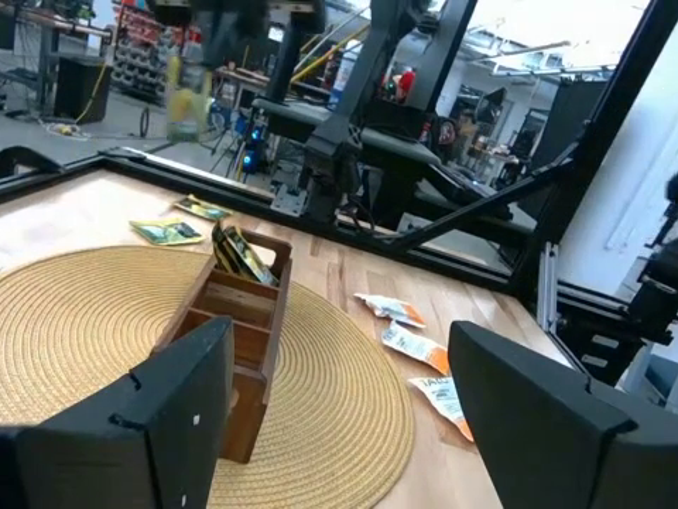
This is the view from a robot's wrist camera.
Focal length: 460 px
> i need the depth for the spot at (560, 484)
71 millimeters
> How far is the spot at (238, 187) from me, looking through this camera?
769 millimeters
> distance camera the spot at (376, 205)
915 millimeters
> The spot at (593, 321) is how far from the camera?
727 millimeters
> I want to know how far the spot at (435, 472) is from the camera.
317 millimeters
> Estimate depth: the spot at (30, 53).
3401 millimeters
